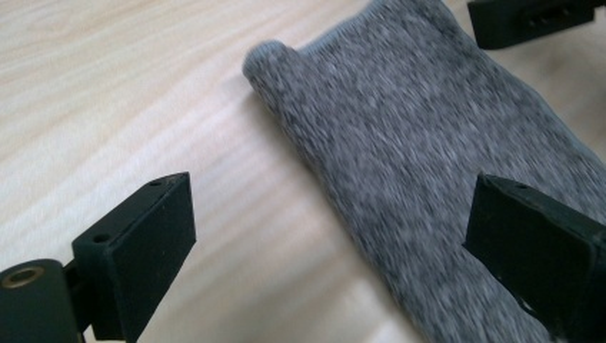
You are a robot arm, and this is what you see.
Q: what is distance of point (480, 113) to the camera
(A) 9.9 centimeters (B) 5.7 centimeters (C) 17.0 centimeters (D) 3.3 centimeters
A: C
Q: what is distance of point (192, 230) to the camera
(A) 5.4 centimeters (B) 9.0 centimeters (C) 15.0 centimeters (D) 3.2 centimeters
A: B
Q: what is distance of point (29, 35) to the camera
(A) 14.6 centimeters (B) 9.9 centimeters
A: A
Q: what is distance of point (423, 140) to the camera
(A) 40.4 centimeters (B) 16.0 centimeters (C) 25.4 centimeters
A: B
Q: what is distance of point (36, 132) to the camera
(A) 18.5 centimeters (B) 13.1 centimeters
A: B
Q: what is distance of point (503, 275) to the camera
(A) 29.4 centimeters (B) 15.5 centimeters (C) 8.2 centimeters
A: C
